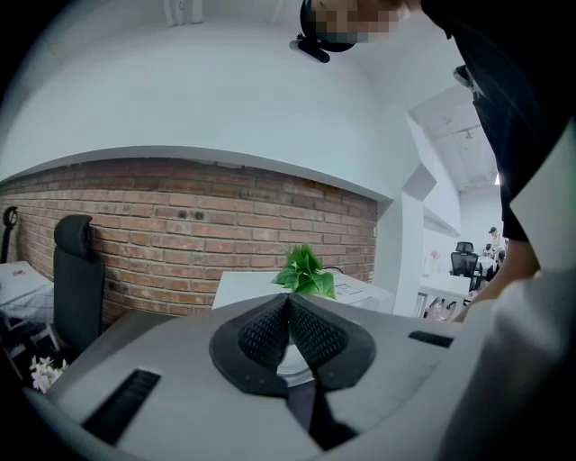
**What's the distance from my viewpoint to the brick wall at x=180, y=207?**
~46.2 centimeters.

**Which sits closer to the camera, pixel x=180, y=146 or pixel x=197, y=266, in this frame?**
Pixel x=180, y=146.

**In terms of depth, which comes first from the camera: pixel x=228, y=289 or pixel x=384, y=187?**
Pixel x=228, y=289.

